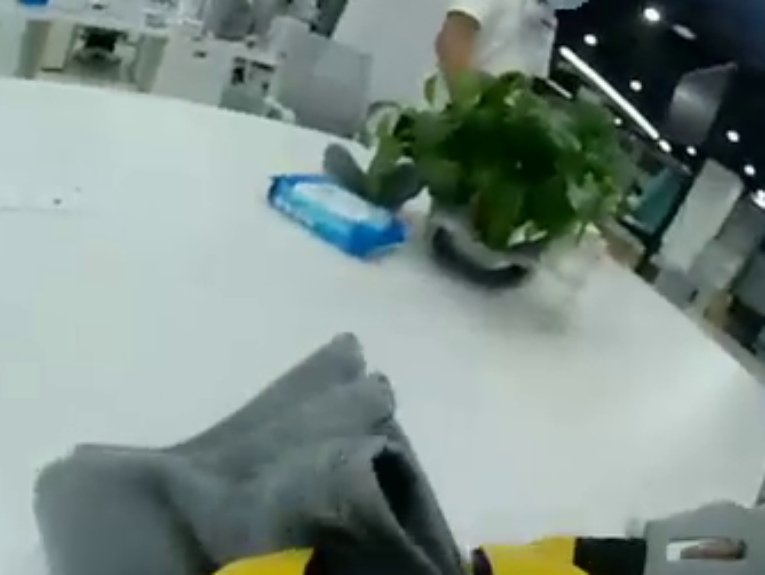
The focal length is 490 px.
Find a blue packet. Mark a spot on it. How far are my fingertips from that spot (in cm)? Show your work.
Where the fingertips would meet: at (378, 533), depth ≈ 12.4 cm
Blue packet: at (337, 214), depth ≈ 57.5 cm
Forward = object depth − fingertip depth = 57.5 − 12.4 = 45.1 cm
Right of the fingertips ≈ -5.9 cm
Down from the fingertips ≈ -21.0 cm
Total distance = √(forward² + right² + down²) = √(45.1² + (-5.9)² + (-21.0)²) = 50.1 cm
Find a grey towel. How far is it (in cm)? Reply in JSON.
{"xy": [131, 546], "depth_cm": 11.6}
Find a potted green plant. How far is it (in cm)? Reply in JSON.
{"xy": [518, 154], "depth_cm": 56.7}
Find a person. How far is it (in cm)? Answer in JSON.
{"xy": [507, 19], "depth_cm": 139.3}
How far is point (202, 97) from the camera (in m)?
2.321
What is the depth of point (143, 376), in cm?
28.2
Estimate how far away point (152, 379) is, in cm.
28.4
